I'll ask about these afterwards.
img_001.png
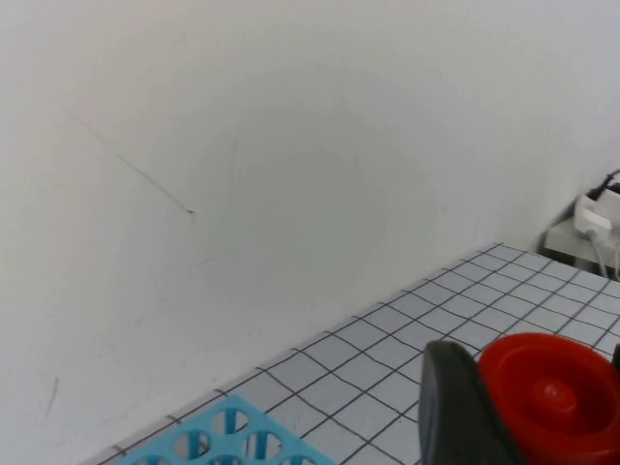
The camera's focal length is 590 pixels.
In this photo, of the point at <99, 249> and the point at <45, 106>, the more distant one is the point at <99, 249>.
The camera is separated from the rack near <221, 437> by three hundred ninety-nine millimetres.
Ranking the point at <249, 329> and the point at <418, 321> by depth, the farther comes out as the point at <418, 321>.
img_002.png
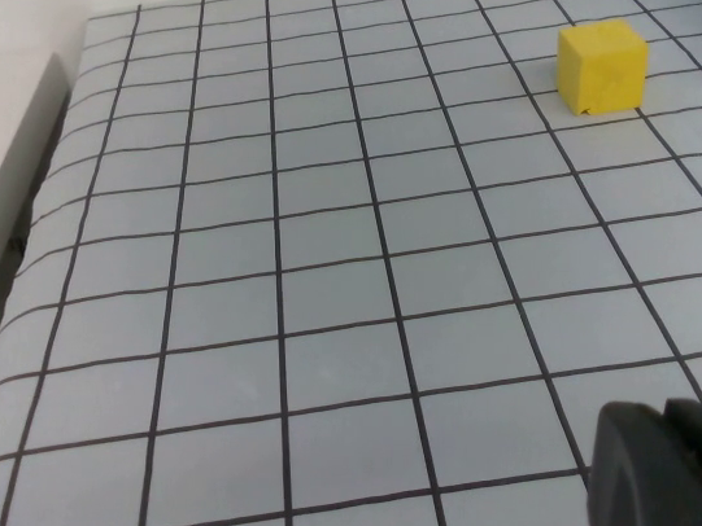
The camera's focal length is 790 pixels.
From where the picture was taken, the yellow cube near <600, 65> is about four hundred twenty-two millimetres away.
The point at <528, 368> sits three hundred nine millimetres from the camera.
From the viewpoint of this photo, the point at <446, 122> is four hundred fifty-seven millimetres away.
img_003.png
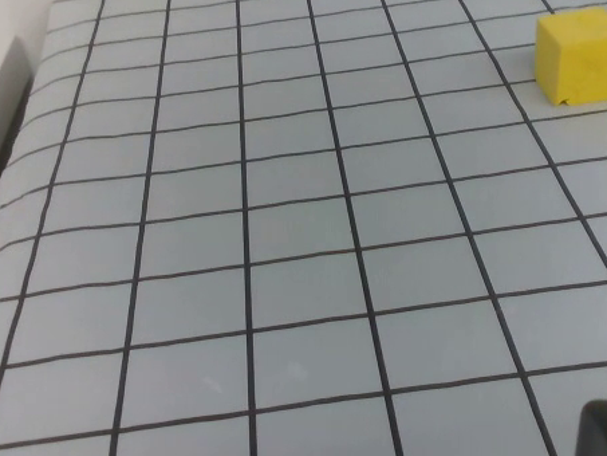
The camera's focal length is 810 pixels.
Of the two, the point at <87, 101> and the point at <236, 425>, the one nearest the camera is the point at <236, 425>.
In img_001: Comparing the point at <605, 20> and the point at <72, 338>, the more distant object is the point at <605, 20>.
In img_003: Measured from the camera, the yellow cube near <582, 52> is four hundred twenty-two millimetres away.
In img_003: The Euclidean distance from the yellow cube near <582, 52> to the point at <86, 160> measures two hundred seventy-two millimetres.
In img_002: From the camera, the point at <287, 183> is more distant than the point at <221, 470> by one hundred thirty-eight millimetres.
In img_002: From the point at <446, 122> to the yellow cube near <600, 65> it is eighty-eight millimetres.
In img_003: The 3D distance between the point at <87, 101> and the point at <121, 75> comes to thirty-four millimetres.
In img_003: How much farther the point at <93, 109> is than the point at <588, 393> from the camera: two hundred twelve millimetres.
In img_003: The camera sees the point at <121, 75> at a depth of five hundred thirty-six millimetres.
